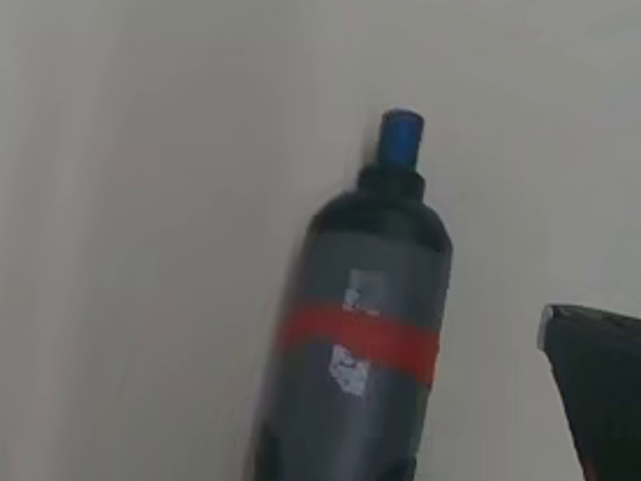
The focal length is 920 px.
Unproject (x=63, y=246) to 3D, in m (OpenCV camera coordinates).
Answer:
(-0.068, 0.001, 0.238)

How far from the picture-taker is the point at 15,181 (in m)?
0.245

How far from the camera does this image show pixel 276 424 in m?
0.195

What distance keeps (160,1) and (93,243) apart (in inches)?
2.96

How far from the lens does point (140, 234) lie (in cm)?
23.8

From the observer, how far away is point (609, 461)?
0.311 feet

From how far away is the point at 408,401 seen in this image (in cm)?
19.3

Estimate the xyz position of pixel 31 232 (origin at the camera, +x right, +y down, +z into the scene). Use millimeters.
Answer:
(-77, -2, 239)

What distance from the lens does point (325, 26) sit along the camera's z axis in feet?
0.840

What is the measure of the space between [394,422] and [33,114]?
13.4cm

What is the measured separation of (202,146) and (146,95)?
2.3 centimetres

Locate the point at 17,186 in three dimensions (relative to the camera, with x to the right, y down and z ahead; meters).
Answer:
(-0.083, -0.015, 0.244)

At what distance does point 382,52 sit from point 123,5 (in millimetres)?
75

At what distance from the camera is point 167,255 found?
23.5 centimetres

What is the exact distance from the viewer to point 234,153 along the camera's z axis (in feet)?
0.802

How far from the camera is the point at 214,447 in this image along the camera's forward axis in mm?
219
